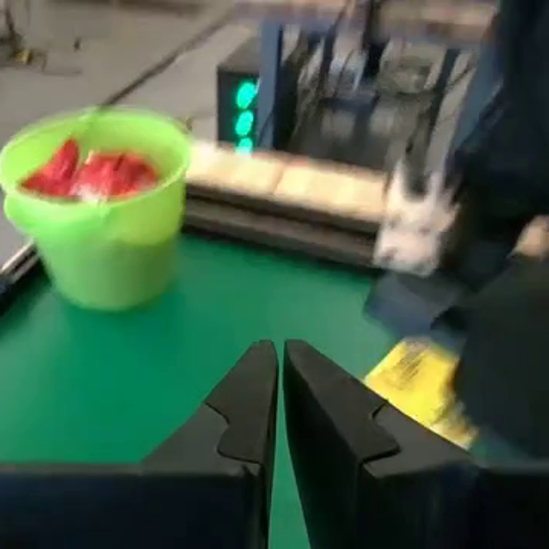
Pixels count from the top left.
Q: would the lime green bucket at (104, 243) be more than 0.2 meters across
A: no
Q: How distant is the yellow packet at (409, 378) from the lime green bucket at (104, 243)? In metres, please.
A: 0.240 meters
